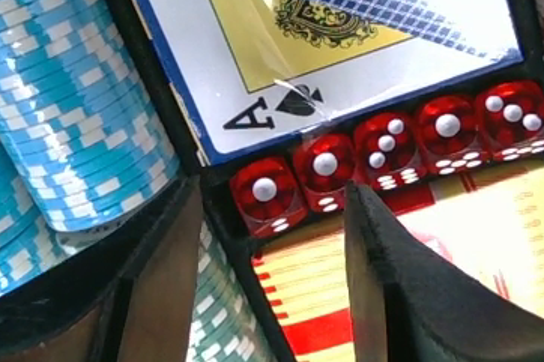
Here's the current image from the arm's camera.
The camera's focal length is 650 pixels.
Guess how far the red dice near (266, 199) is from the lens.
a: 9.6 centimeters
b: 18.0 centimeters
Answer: b
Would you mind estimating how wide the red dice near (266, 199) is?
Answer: 1.8 centimeters
